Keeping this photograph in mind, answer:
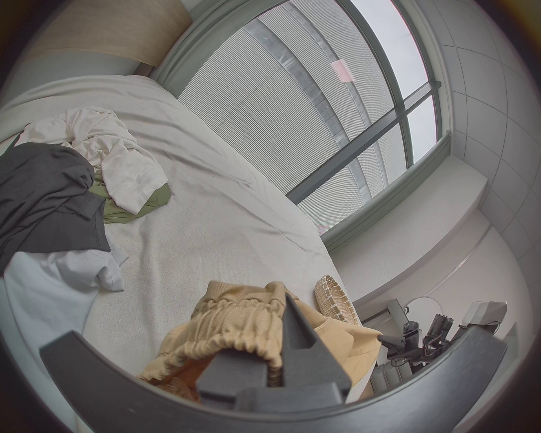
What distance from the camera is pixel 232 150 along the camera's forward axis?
0.93 m

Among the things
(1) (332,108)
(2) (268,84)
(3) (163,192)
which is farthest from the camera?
(1) (332,108)

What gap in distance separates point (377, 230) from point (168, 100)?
97.37 inches

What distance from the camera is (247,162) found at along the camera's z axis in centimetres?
104.6

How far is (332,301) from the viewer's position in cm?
41.9

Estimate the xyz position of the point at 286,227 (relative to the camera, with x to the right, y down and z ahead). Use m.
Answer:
(0.087, 0.058, 0.775)

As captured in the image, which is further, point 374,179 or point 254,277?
point 374,179

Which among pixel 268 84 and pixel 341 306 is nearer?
pixel 341 306

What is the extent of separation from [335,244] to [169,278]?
198.5 centimetres

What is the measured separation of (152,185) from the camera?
0.24m

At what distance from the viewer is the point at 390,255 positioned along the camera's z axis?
147.9 centimetres

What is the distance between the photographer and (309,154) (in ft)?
4.25

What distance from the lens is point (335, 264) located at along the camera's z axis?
74.36 inches

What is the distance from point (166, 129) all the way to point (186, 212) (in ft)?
1.22

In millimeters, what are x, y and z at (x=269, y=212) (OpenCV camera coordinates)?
(-1, -22, 726)

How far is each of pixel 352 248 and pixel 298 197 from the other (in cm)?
112.9

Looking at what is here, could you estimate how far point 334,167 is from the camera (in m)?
1.30

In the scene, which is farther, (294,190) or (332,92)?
(294,190)

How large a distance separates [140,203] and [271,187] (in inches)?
37.70

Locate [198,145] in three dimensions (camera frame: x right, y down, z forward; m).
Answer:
(-0.305, -0.305, 0.551)

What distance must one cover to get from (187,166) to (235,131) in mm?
809

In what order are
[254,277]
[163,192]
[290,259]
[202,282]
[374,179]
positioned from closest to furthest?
[202,282]
[163,192]
[254,277]
[290,259]
[374,179]

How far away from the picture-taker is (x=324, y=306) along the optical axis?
43.7cm
